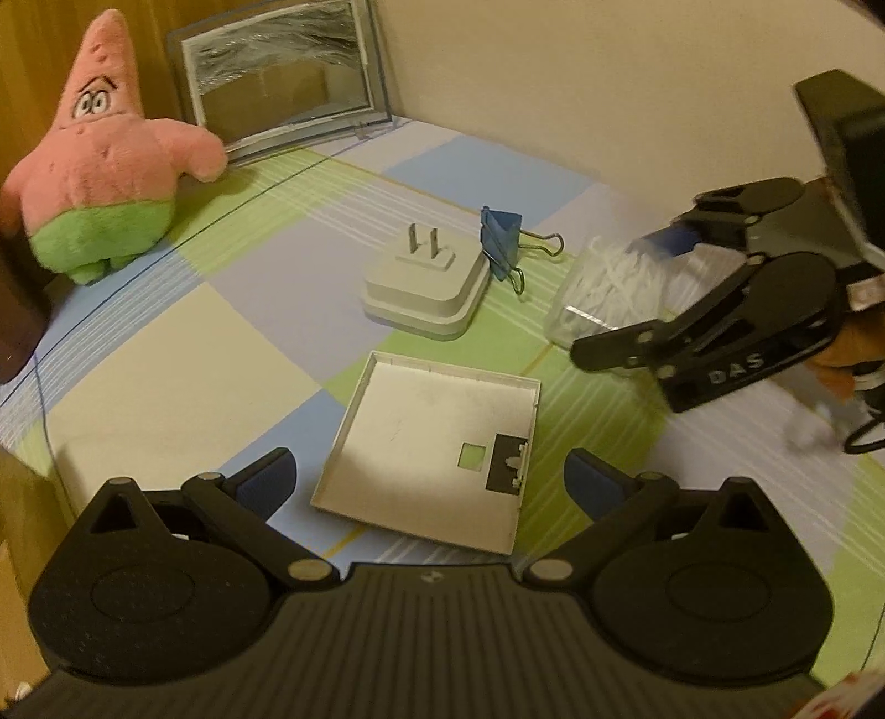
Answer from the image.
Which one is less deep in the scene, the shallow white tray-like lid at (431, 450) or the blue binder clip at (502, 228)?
Going with the shallow white tray-like lid.

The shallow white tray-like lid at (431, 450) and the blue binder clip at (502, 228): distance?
Looks like 12.7 cm.

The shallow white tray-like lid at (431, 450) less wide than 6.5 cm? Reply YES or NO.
NO.

